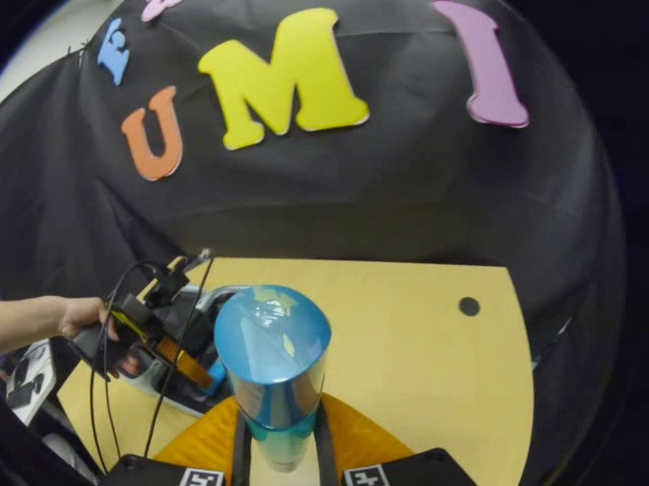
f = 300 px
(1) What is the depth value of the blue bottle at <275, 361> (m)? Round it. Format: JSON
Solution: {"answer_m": 0.07}
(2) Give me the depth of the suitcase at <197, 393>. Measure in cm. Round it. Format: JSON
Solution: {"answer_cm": 42}
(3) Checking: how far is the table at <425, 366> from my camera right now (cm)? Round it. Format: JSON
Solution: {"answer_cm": 46}
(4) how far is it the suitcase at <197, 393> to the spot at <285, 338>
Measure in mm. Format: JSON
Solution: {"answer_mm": 494}
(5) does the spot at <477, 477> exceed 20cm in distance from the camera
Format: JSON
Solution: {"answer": true}
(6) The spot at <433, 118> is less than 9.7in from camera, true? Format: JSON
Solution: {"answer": false}
